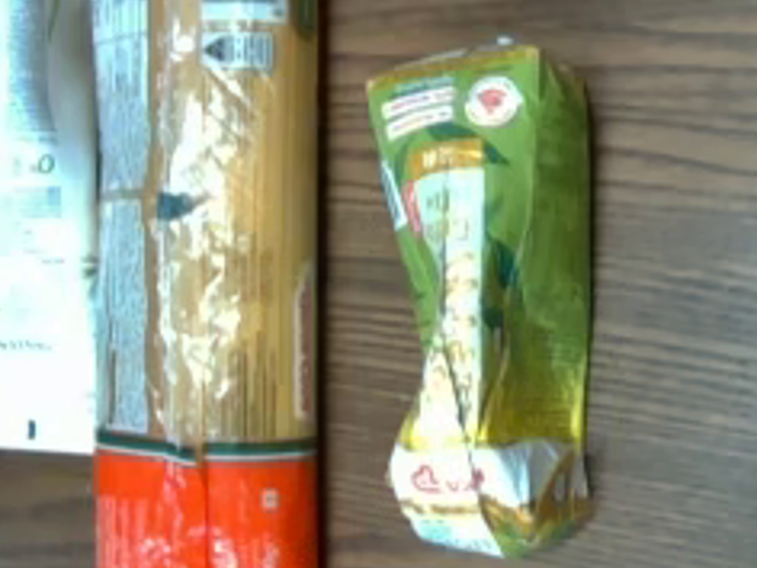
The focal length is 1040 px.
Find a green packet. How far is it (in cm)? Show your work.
Location: (476, 110)
Endpoints: (476, 53), (502, 553)
Span in pixels = √((502 - 476)² + (553 - 53)²) = 501 px
Real span ≈ 13.6 cm
Depth = focal length × real span / span in pixels = 1040 × 13.6 / 501 = 28.2 cm
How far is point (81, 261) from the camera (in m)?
0.36
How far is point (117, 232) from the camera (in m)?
0.33
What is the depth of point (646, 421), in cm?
30.8
